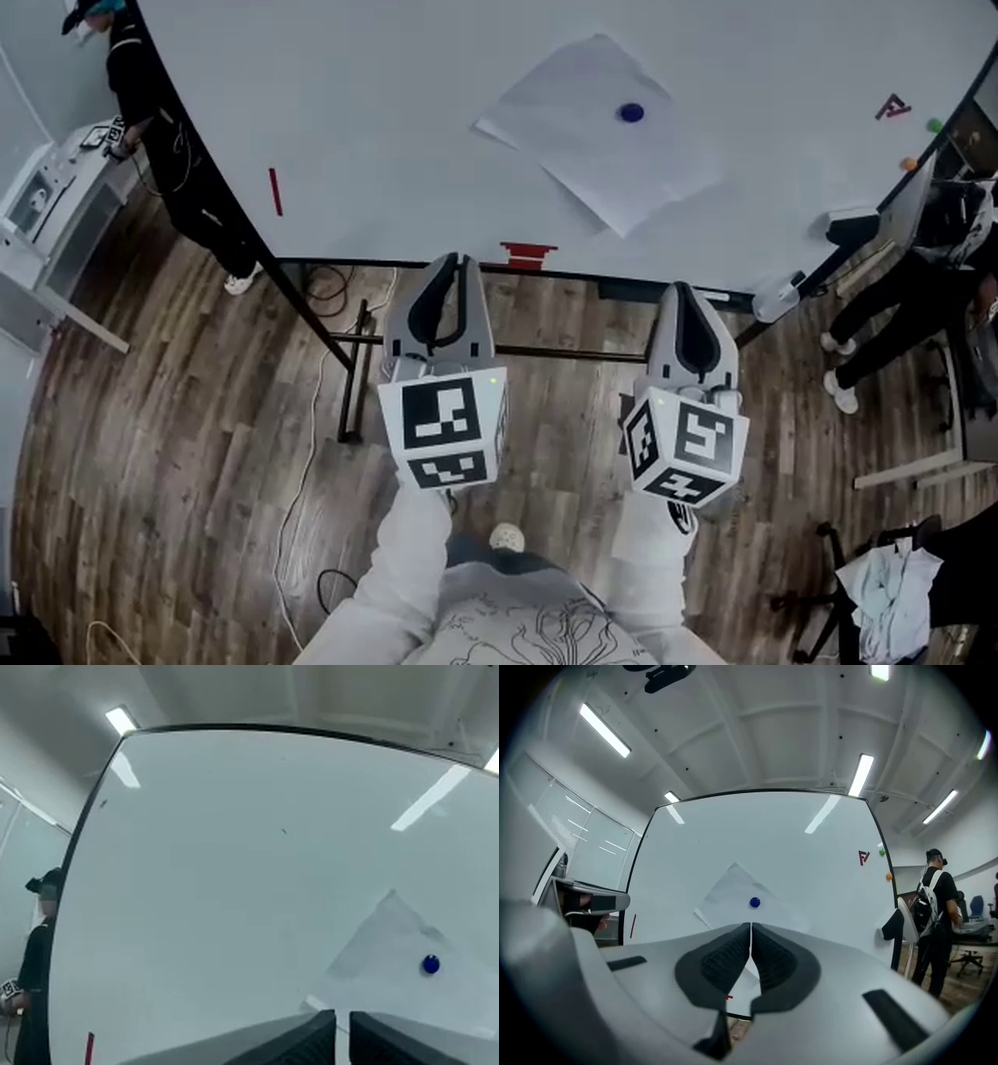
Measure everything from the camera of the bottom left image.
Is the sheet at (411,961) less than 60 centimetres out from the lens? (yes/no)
yes
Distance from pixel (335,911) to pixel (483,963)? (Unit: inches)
Best guess: 11.5 inches.
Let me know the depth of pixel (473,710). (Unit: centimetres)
It's about 161.5 centimetres away.
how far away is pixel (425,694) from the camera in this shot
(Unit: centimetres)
That's 177.8 centimetres.
